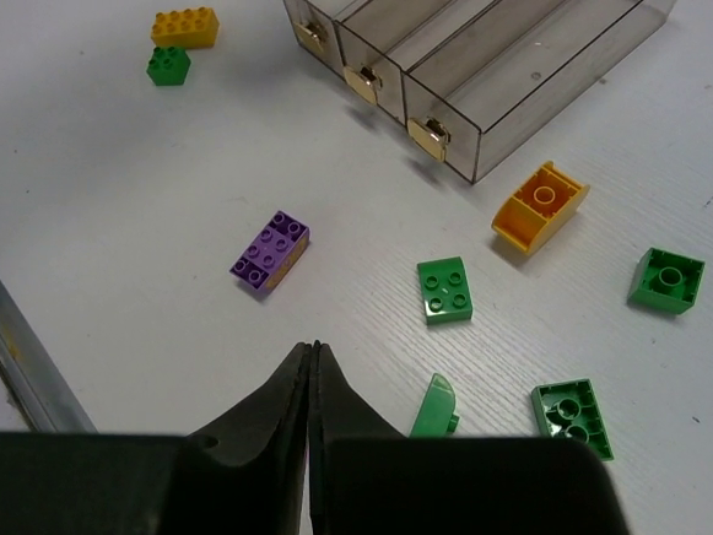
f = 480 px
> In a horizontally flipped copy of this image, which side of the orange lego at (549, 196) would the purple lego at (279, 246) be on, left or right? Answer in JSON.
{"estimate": "right"}
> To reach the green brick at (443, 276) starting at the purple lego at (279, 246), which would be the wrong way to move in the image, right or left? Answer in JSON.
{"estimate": "left"}
